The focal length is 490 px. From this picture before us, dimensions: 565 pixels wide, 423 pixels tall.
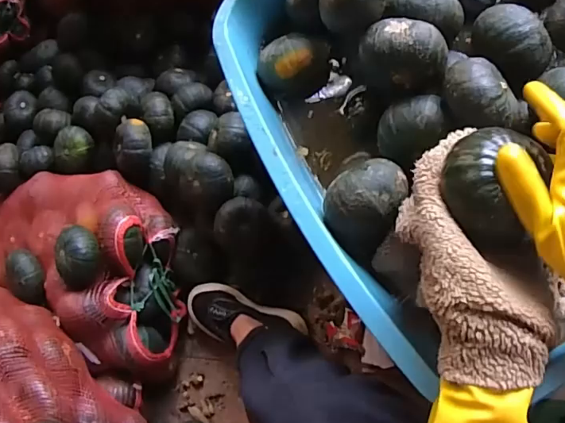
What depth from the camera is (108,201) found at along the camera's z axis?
833mm

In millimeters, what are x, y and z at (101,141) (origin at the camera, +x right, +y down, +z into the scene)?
(-359, -126, 897)

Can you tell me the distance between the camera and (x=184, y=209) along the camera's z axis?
0.83m

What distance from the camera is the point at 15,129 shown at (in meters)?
0.95

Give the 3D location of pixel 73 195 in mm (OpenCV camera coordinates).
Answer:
(-397, -24, 852)

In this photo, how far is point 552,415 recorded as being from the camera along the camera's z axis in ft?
1.42

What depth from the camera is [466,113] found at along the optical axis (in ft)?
1.42

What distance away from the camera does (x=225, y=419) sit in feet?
2.69

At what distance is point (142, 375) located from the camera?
0.79 m

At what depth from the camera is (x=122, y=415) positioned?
27.88 inches

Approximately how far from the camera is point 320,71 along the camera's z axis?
612 millimetres
